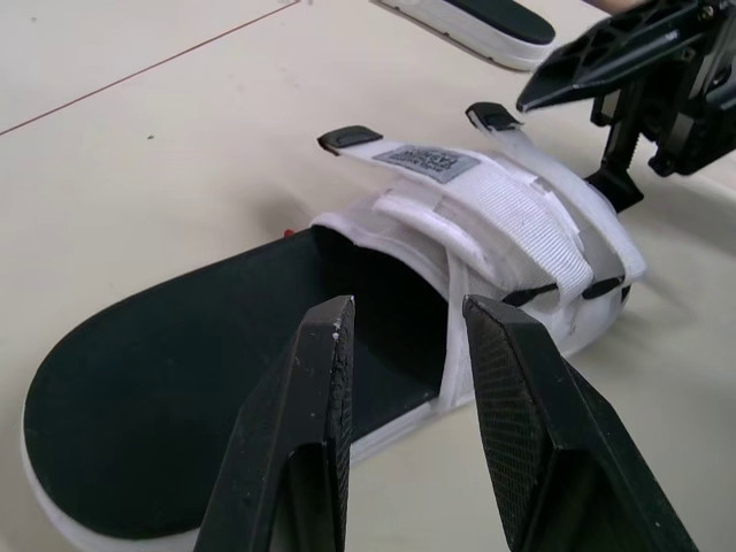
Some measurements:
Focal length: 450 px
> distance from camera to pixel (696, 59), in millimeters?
166 millimeters
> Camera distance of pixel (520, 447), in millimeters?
67 millimeters
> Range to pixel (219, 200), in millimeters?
203 millimeters
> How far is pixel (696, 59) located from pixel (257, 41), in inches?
9.6 inches
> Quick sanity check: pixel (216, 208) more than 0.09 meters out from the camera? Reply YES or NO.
YES
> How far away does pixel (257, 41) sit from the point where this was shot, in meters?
0.294 meters
